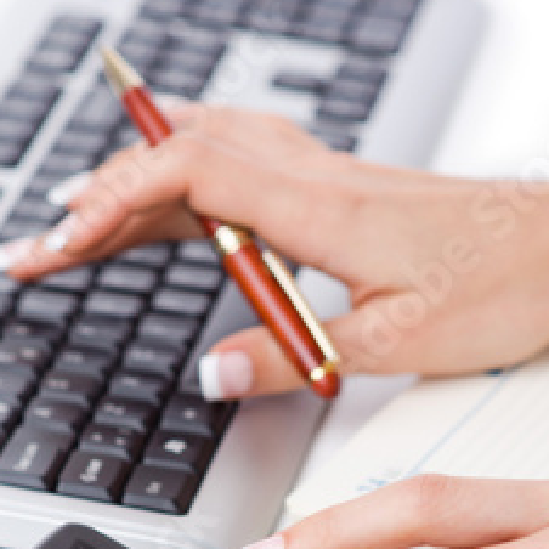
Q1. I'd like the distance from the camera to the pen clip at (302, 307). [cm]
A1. About 67.0 cm.

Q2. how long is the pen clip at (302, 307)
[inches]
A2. Best guess, 1.4 in.

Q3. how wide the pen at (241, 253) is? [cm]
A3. It measures about 1.1 cm.

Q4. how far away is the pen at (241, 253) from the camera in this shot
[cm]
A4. 68.0 cm.

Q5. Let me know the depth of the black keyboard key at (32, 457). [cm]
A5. Looks like 61.8 cm.

